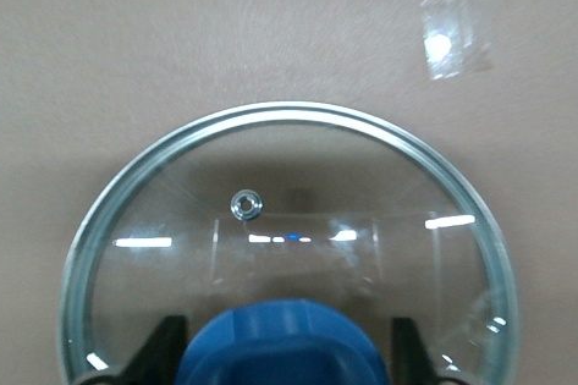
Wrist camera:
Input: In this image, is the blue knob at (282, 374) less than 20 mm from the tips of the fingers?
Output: No.
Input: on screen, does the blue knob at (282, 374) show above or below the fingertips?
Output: Below.
